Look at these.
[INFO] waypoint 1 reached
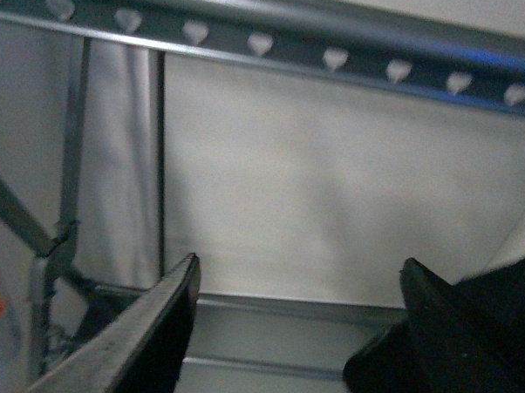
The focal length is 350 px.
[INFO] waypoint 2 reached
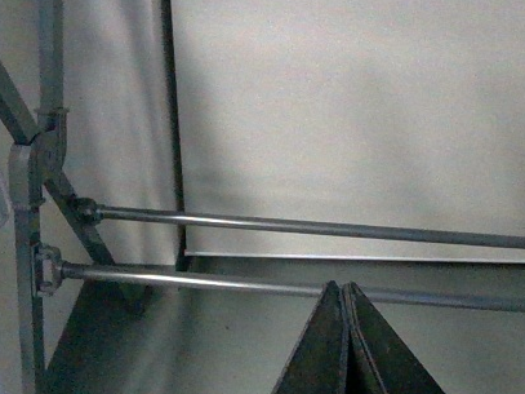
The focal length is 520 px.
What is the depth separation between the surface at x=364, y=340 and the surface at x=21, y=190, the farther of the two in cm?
Looks like 71.2 centimeters.
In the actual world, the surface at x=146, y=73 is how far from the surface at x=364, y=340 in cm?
I'd say 117.2 centimeters.
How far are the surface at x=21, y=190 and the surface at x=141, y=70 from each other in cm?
My estimate is 48.0 centimeters.
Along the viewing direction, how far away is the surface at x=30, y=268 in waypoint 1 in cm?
Maybe 75.3 centimeters.
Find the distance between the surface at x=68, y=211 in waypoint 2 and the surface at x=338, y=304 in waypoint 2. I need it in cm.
About 97.4 centimeters apart.
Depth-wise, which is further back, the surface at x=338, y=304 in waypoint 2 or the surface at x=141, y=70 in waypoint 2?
The surface at x=141, y=70 in waypoint 2 is deeper.
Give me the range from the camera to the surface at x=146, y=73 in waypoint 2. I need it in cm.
Close to 117.8 centimeters.
